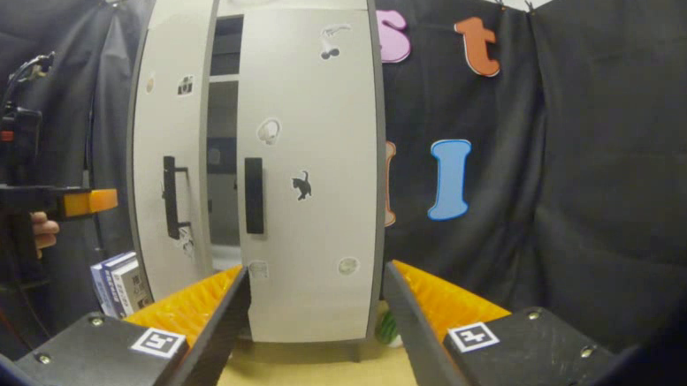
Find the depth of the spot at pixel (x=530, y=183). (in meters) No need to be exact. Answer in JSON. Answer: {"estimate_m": 0.95}
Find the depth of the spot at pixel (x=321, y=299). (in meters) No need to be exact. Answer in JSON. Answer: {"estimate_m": 0.54}
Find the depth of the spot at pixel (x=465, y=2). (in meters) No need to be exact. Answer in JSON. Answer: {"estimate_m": 0.83}
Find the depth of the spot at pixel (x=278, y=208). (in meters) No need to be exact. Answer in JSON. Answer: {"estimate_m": 0.50}
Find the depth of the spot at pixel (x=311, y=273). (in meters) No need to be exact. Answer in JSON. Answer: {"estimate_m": 0.53}
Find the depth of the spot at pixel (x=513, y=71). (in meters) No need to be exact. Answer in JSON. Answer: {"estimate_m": 0.88}
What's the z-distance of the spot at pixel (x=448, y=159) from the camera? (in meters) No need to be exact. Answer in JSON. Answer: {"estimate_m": 0.92}
